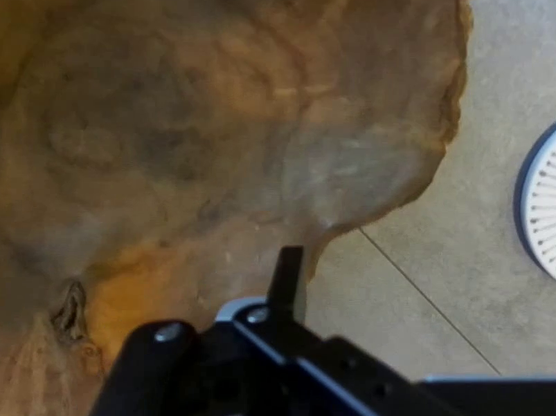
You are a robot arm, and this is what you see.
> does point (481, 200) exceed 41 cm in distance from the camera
No.
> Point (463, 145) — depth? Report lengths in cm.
23.9
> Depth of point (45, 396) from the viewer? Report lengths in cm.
26.5
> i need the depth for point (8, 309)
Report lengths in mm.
269
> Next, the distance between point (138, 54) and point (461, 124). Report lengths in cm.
15.4
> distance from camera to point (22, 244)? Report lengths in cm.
26.7
